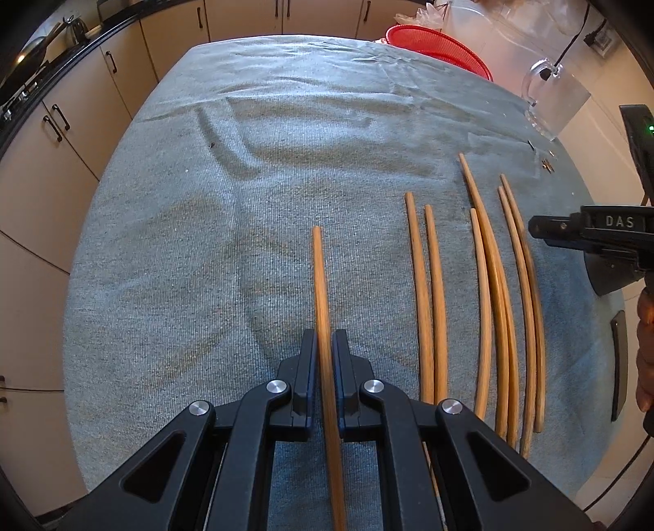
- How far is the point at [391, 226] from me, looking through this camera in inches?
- Roughly 6.1 inches from the viewpoint.
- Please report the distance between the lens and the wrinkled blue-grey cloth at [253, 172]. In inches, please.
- Maybe 6.2 inches.
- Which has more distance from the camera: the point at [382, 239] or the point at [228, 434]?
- The more distant is the point at [382, 239].
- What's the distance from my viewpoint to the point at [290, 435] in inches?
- The point at [290, 435] sits about 2.6 inches away.
